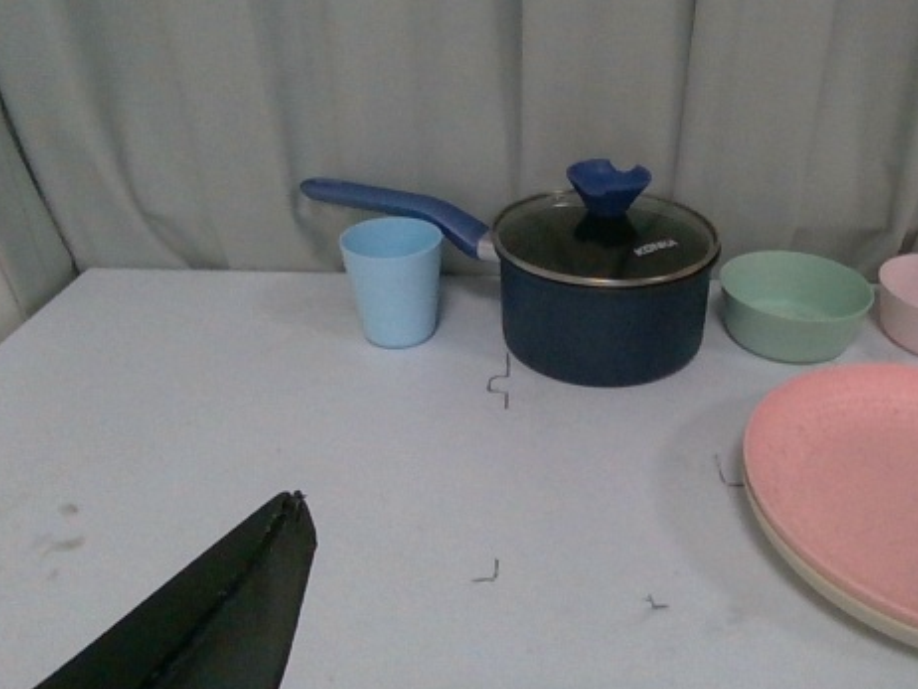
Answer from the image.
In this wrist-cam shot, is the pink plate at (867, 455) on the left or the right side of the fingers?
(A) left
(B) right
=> (B) right
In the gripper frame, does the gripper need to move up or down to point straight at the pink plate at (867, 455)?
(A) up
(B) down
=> (B) down
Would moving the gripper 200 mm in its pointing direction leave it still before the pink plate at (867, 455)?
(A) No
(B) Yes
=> (B) Yes
